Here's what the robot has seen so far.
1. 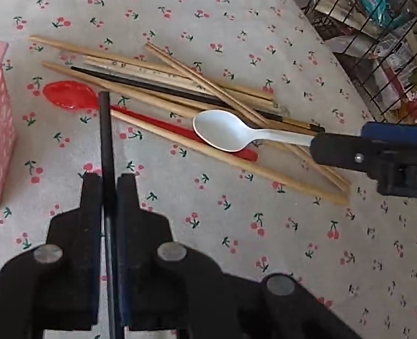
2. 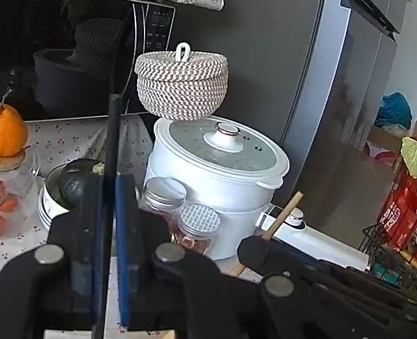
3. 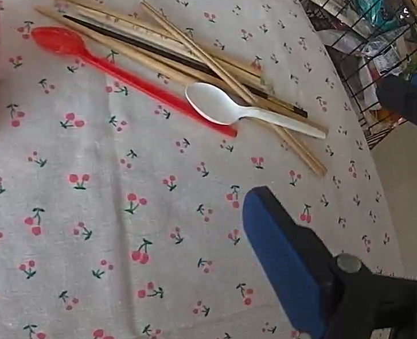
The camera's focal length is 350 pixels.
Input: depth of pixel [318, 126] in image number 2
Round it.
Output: about 74 centimeters
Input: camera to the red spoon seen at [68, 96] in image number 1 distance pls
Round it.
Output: about 27 centimeters
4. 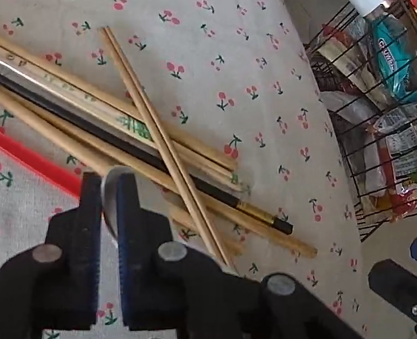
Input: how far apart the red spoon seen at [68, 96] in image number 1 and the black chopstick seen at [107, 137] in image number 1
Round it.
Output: about 15 centimeters
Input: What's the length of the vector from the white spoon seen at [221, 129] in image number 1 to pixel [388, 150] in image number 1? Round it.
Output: about 16 centimeters
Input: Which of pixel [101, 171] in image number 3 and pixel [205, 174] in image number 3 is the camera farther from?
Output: pixel [205, 174] in image number 3
